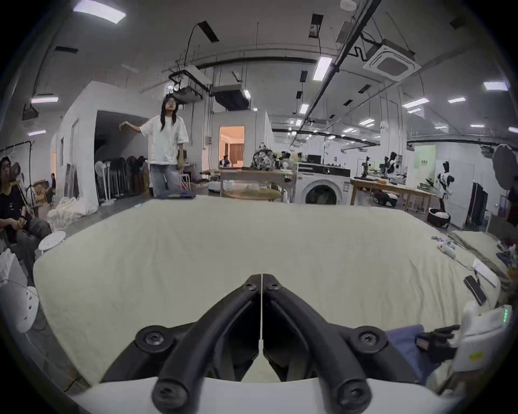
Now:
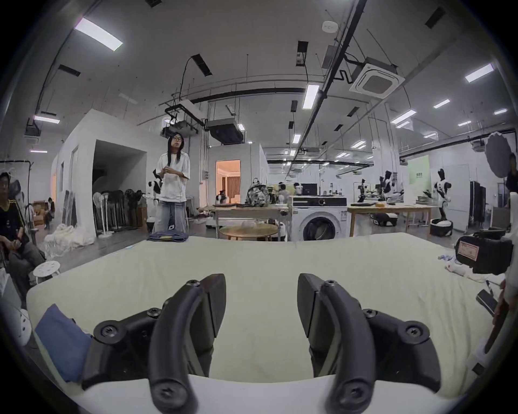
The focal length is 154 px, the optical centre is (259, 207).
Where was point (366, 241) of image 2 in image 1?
[367, 210]
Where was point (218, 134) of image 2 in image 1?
[224, 99]
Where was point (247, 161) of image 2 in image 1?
[251, 128]
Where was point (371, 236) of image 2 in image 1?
[371, 207]
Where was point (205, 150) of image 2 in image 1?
[209, 116]
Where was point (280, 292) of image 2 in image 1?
[287, 242]
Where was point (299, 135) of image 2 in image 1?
[306, 105]
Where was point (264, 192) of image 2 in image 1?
[270, 157]
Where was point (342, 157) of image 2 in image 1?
[349, 132]
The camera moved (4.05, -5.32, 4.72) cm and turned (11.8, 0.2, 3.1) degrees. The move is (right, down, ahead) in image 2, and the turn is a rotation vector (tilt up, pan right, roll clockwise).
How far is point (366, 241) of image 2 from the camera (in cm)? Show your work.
Match in image 1: (367, 210)
Lens distortion: too large to triangulate
Estimated depth: about 85.4 cm
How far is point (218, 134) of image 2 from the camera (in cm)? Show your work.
Match in image 1: (224, 99)
Lens distortion: too large to triangulate
Estimated depth: about 527.9 cm
